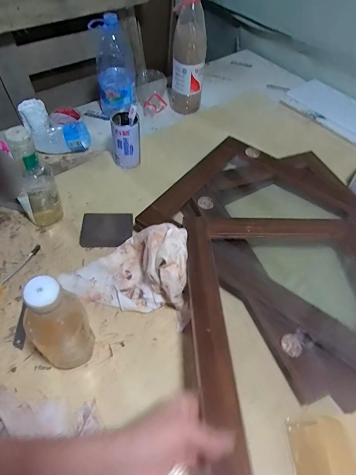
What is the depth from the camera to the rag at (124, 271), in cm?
54.6
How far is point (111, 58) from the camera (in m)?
0.790
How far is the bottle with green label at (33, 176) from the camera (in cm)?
58.7
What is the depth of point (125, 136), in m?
0.700
